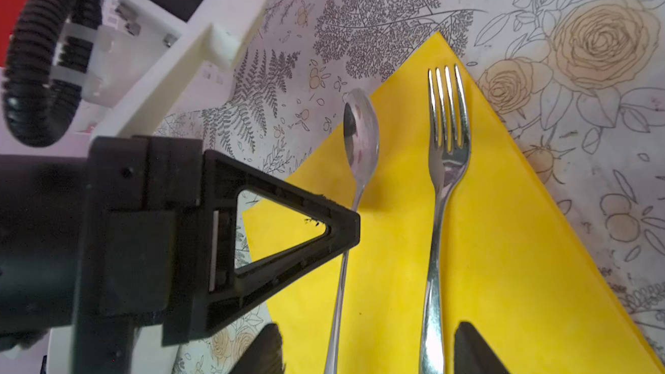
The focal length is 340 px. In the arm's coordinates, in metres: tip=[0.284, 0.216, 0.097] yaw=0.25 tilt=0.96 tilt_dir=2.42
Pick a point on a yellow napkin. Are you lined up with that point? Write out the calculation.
Yellow napkin: pixel (522, 282)
Spot straight below the gripper: (476, 308)
Gap right in the picture: about 0.021 m
Gap up in the picture: about 0.011 m
Picture right, in the arm's axes = (cos(yaw), sin(yaw)) = (cos(0.25), sin(0.25)) = (0.969, 0.247)
Picture up, in the arm's axes = (-sin(yaw), cos(yaw)) = (-0.247, 0.969)
Move = gap right * picture right + gap up * picture up = 0.021 * (0.969, 0.247) + 0.011 * (-0.247, 0.969) = (0.018, 0.016) m
New position = tip + move = (0.284, 0.216) + (0.018, 0.016) = (0.302, 0.232) m
Length of the move = sqrt(0.018^2 + 0.016^2) = 0.024 m
Lined up (within 0.02 m)? 0.024 >= 0.02, so no
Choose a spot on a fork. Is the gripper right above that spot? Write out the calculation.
Fork: pixel (449, 154)
Spot straight below the gripper: (476, 308)
Gap right in the picture: about -0.007 m
Gap up in the picture: about 0.069 m
Picture right, in the arm's axes = (cos(yaw), sin(yaw)) = (cos(0.25), sin(0.25)) = (0.969, 0.247)
Picture up, in the arm's axes = (-sin(yaw), cos(yaw)) = (-0.247, 0.969)
Move = gap right * picture right + gap up * picture up = -0.007 * (0.969, 0.247) + 0.069 * (-0.247, 0.969) = (-0.024, 0.065) m
New position = tip + move = (0.284, 0.216) + (-0.024, 0.065) = (0.260, 0.281) m
Length of the move = sqrt((-0.024)^2 + 0.065^2) = 0.069 m
Lined up (within 0.02 m)? 0.069 >= 0.02, so no
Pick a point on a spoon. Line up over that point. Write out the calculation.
Spoon: pixel (361, 129)
Spot straight below the gripper: (476, 308)
Gap right in the picture: about -0.039 m
Gap up in the picture: about 0.079 m
Picture right, in the arm's axes = (cos(yaw), sin(yaw)) = (cos(0.25), sin(0.25)) = (0.969, 0.247)
Picture up, in the arm's axes = (-sin(yaw), cos(yaw)) = (-0.247, 0.969)
Move = gap right * picture right + gap up * picture up = -0.039 * (0.969, 0.247) + 0.079 * (-0.247, 0.969) = (-0.057, 0.067) m
New position = tip + move = (0.284, 0.216) + (-0.057, 0.067) = (0.227, 0.283) m
Length of the move = sqrt((-0.057)^2 + 0.067^2) = 0.088 m
Lined up before moving (within 0.02 m)? 0.088 >= 0.02, so no
